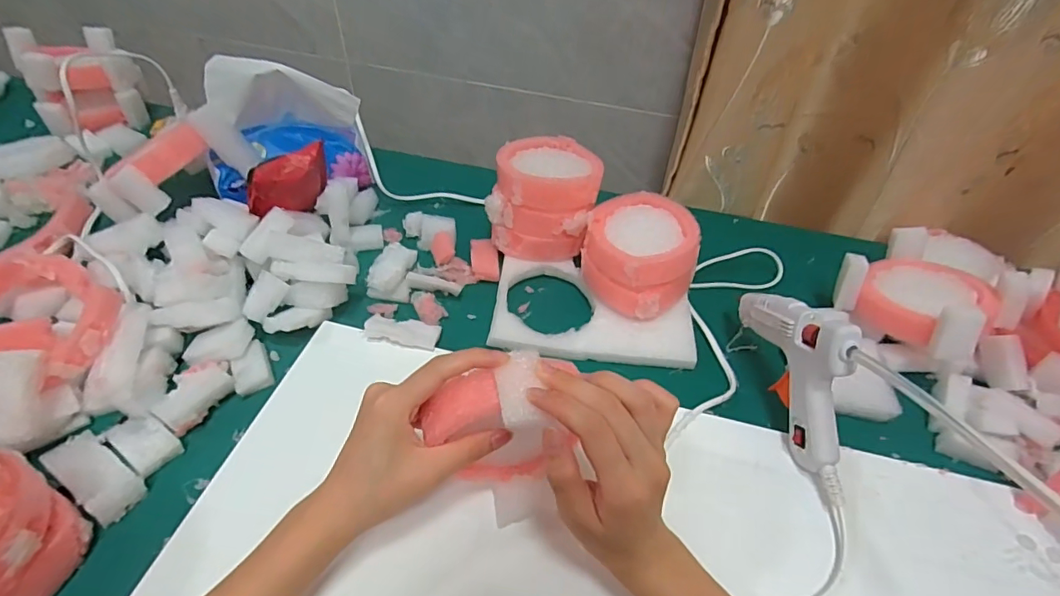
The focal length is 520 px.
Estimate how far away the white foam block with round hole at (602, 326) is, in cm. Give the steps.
Edge pixels: (495, 297), (694, 330)
Real span: about 18.4 cm
Span in the image = sqrt((694 - 495)^2 + (330 - 297)^2) = 202 px
Distance = focal length * real span / span in the image = 520 * 18.4 / 202 = 47.4 cm
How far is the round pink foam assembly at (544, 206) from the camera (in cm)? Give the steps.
Edge pixels: (544, 136), (544, 262)
Real span: about 12.4 cm
Span in the image = 262 - 136 = 126 px
Distance = focal length * real span / span in the image = 520 * 12.4 / 126 = 51.2 cm
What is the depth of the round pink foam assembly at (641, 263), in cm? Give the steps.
Edge pixels: (641, 191), (640, 320)
Real span: about 11.8 cm
Span in the image = sqrt((641 - 640)^2 + (320 - 191)^2) = 129 px
Distance = focal length * real span / span in the image = 520 * 11.8 / 129 = 47.6 cm
